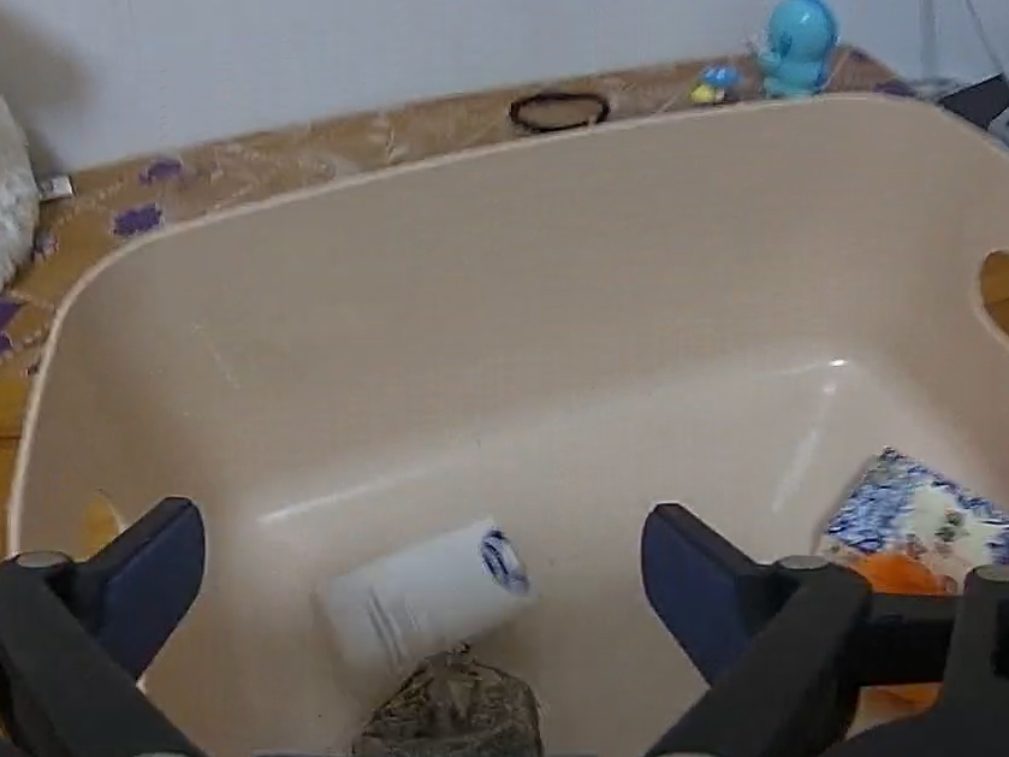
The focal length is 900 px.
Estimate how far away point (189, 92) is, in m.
0.540
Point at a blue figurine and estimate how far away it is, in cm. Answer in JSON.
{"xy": [793, 58], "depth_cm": 53.3}
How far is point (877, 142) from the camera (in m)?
0.291
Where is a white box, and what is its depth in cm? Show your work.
Pixel: (428, 596)
Opposite edges: (334, 642), (518, 556)
Size in the image = √((518 − 334)² + (642 − 556)²) = 203 px
True size ≈ 6.3 cm
Depth = focal length × true size ÷ size in the image = 900 × 6.3 ÷ 203 = 27.9 cm
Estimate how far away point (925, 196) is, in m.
0.288
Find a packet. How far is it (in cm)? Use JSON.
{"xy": [925, 521], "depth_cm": 25.4}
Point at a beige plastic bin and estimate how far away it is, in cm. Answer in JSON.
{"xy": [546, 238], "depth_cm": 28.9}
